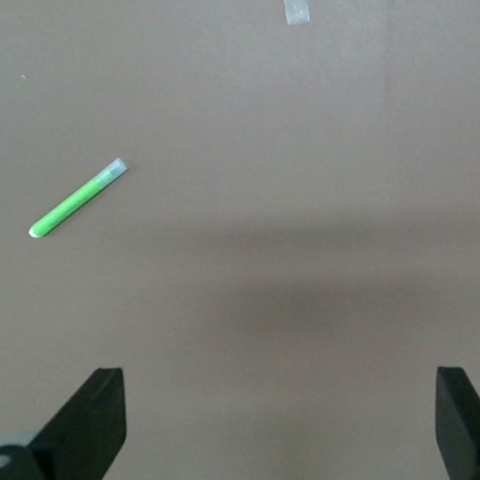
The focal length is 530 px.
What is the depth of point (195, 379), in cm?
60.9
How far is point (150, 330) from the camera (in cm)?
60.3
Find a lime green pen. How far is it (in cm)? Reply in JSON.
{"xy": [115, 169], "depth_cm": 57.5}
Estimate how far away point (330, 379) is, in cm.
60.3
